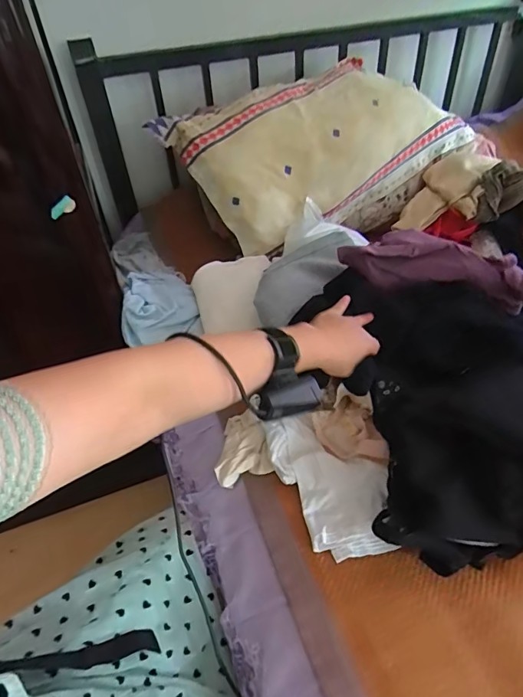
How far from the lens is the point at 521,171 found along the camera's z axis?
3.075 ft

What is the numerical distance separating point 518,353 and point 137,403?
58.9 centimetres

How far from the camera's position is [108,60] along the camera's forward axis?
1.07 m

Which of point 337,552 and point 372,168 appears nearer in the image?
point 337,552

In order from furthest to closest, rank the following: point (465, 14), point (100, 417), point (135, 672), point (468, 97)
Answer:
point (468, 97) → point (465, 14) → point (135, 672) → point (100, 417)

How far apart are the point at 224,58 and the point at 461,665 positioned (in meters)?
1.34

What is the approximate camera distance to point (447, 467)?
53.6cm

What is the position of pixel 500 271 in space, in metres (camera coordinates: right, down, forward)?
(0.355, -0.115, 0.651)

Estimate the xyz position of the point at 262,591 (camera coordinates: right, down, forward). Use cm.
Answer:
(0.2, 32.0, 57.6)

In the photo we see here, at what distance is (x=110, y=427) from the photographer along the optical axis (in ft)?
1.02

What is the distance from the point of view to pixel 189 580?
2.026ft

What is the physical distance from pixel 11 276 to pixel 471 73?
1615 mm

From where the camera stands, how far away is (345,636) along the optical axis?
0.50 meters

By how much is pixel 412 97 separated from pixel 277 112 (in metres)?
0.37

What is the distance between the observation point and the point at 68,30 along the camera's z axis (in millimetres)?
1010

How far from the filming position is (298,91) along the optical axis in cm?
107.2

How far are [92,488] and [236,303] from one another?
70.1cm

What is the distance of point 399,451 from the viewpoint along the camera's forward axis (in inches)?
22.29

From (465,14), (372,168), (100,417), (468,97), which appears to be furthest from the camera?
(468,97)

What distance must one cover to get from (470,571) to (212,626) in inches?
13.64

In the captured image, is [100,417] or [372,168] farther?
[372,168]

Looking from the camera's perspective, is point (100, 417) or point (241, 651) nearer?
point (100, 417)

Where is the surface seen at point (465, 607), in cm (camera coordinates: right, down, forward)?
(24.2, 30.7, 52.0)
